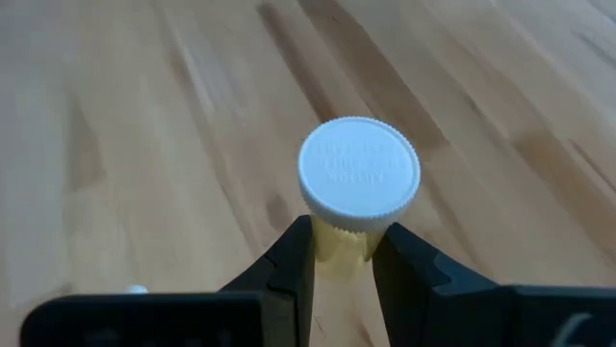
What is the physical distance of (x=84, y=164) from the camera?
260 mm

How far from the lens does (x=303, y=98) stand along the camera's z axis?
28.1 centimetres

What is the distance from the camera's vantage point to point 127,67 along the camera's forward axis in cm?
30.1

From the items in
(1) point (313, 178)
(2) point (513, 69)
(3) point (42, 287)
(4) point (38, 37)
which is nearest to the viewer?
(1) point (313, 178)

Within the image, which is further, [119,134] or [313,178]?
[119,134]

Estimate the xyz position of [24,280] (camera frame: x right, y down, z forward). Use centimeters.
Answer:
(-20.9, 7.7, 22.3)

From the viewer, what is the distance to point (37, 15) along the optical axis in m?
0.334

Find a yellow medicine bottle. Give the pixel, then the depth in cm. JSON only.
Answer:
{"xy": [358, 173], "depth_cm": 6.5}

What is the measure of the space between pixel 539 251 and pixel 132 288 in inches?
11.54

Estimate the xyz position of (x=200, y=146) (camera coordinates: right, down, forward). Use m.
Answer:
(-0.097, -0.023, 0.264)

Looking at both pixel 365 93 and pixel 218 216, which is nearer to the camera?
pixel 218 216

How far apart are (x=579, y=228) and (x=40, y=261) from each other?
400mm

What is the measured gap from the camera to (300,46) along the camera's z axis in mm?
306

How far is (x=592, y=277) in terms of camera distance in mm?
216

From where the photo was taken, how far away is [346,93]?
28.2 centimetres

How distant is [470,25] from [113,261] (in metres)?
0.382

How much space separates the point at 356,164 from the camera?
0.066 m

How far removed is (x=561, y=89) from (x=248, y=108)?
0.926 ft
